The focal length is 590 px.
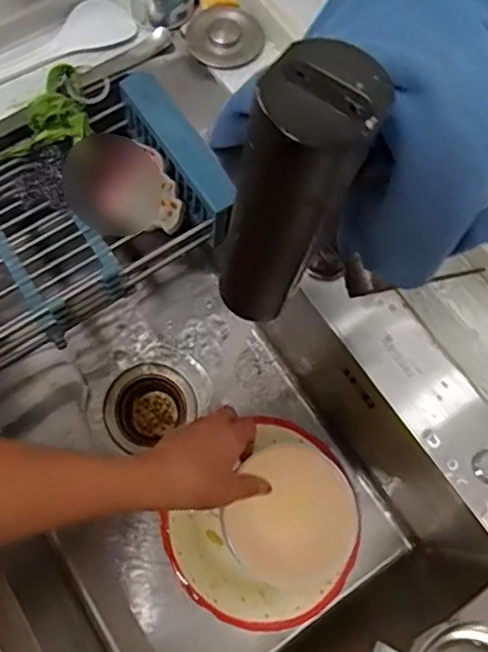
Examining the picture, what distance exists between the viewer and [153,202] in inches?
25.64

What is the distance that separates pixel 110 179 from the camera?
2.159 ft

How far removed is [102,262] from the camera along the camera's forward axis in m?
0.65

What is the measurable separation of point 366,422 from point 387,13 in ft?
1.97

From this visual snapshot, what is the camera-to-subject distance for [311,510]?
0.58 m

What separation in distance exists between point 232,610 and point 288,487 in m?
0.15

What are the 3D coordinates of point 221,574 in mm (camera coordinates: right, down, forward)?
(-27, 260, 645)

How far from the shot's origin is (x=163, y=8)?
0.62m

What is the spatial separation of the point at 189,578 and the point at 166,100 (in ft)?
1.73

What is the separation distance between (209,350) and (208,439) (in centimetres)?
24.0

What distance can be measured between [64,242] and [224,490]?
0.33 m

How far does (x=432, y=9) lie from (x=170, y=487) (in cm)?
37.3

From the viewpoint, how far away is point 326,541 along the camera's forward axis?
581 mm

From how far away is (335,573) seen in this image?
655mm

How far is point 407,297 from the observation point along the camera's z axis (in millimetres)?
575

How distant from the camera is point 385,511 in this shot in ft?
2.36

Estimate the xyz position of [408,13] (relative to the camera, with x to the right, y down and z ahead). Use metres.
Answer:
(0.054, -0.104, 0.193)

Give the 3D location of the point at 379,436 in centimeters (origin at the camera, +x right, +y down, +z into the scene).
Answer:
(15.9, 13.0, 73.9)
